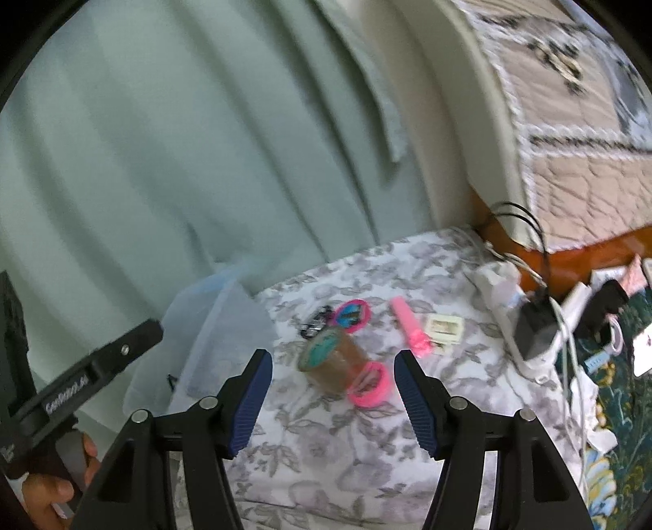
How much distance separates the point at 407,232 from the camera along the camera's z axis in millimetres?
488

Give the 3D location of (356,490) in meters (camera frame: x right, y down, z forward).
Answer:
(0.030, 0.236, 0.219)

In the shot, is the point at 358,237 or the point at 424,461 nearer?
the point at 424,461

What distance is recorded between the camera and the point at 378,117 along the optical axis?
31.6 cm

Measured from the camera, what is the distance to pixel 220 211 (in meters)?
0.438

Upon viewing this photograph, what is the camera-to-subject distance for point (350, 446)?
26.7 cm

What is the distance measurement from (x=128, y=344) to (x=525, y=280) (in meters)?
0.426

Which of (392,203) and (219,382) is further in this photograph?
(392,203)

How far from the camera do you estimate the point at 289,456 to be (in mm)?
288

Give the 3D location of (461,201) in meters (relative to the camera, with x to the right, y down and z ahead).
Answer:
(0.248, -0.163, 0.411)

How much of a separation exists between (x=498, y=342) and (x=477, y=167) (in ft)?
0.809

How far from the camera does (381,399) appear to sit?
28.2 cm

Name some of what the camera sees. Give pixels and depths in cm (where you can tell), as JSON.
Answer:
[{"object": "pink ring", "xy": [369, 385]}, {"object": "pink stick", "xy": [410, 326], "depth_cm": 32.7}, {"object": "brown tape roll", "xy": [332, 361], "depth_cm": 29.4}, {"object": "black clip", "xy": [314, 322], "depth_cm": 41.8}, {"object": "white power strip", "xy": [508, 325], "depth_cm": 25.2}, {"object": "clear plastic bin", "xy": [212, 322]}]

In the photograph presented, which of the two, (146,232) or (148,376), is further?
(146,232)

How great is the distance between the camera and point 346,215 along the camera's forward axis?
44.9 cm

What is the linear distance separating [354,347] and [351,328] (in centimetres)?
8.7

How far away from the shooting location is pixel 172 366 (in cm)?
41.3

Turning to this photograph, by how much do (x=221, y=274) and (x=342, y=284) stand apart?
23.5 cm
